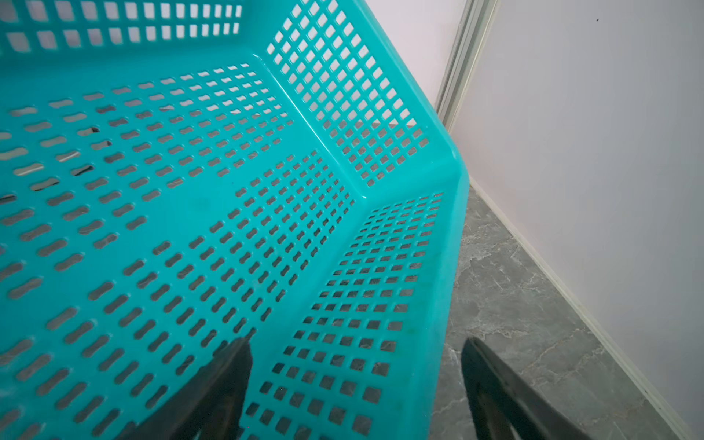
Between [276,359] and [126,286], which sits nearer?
[126,286]

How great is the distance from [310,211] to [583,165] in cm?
31.2

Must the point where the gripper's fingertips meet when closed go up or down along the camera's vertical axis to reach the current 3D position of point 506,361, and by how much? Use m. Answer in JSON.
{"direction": "down", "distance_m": 0.048}

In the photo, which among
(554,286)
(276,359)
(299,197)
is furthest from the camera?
(554,286)

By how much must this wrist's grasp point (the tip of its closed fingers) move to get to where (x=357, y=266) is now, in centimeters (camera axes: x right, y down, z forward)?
(0.2, -1.7, 7.6)

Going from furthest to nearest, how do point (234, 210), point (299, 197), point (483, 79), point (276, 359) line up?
point (483, 79) → point (299, 197) → point (234, 210) → point (276, 359)

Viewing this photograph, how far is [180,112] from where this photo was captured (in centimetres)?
15.9

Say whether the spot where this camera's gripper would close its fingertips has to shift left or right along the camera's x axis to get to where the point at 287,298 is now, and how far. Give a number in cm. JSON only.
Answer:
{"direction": "left", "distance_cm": 4.4}

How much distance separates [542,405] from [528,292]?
196 millimetres

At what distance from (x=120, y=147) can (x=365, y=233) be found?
0.162m

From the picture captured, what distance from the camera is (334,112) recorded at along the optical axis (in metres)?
0.231

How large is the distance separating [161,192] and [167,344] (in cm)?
7.3

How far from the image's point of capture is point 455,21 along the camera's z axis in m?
0.391

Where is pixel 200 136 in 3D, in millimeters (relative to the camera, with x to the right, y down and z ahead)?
(-100, -47, 162)

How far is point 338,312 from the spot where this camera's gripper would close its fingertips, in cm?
4.6

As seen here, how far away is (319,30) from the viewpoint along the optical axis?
20.5 centimetres

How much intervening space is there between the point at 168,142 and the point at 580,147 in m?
0.399

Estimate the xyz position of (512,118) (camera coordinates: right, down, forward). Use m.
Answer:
(0.241, -0.135, 0.374)

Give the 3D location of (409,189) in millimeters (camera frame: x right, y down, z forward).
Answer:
(51, -21, 226)

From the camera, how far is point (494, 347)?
0.602 feet

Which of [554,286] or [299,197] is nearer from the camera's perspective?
[299,197]

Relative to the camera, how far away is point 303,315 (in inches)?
6.12

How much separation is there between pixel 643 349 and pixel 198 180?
0.369 metres

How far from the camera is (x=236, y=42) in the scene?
210 mm

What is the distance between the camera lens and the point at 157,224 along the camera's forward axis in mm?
128

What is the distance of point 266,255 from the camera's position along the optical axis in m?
0.166

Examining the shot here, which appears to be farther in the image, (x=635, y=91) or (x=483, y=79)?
(x=483, y=79)
